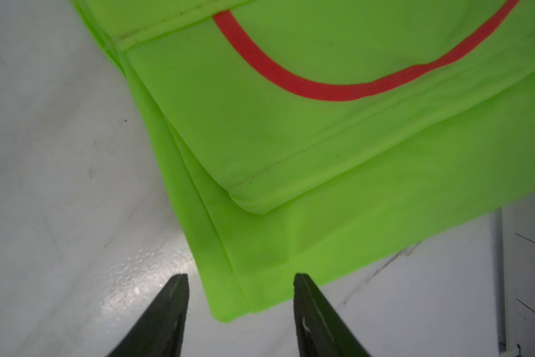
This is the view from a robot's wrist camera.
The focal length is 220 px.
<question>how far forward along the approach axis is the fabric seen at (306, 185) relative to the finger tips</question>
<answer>2.2 centimeters</answer>
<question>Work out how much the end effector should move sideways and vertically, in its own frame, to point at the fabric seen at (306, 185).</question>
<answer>Right 2.8 centimeters, then up 3.5 centimeters</answer>
